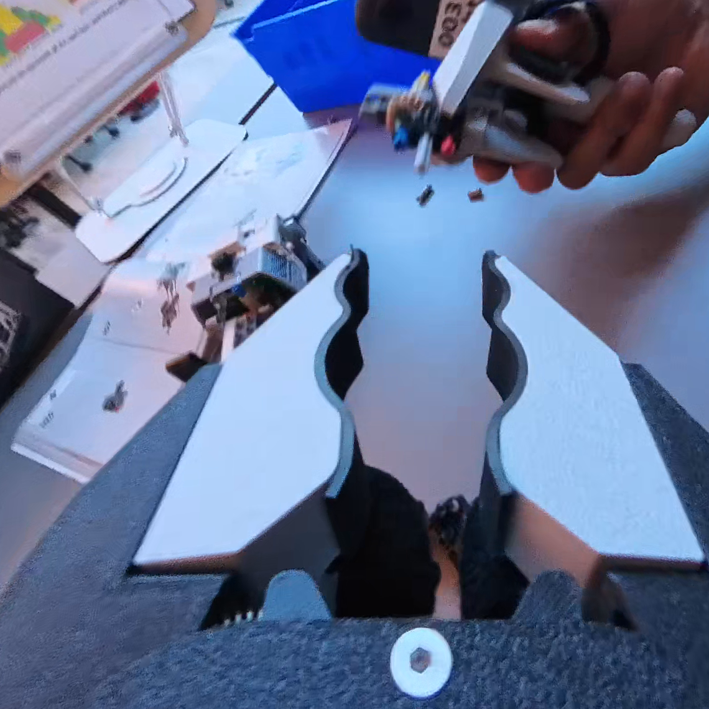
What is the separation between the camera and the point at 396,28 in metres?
0.279

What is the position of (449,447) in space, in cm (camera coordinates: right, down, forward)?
(5.1, 4.7, 25.7)

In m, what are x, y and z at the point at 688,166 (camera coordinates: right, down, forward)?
(0.199, -0.112, 0.264)

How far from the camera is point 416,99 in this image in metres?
0.176

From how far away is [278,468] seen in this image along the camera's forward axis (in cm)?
7.8

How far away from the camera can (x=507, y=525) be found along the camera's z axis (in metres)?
0.072

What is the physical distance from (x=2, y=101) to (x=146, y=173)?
0.664ft

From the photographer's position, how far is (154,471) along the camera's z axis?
81mm

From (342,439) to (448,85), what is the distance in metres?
0.144

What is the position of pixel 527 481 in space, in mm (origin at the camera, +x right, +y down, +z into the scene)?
(26, 18, 71)

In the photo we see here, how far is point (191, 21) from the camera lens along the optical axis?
51.9 centimetres

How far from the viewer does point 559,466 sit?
0.073m

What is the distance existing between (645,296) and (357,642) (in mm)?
247

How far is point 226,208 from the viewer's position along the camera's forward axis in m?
0.521

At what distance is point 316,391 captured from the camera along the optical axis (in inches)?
3.57

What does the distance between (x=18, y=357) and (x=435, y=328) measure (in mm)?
433
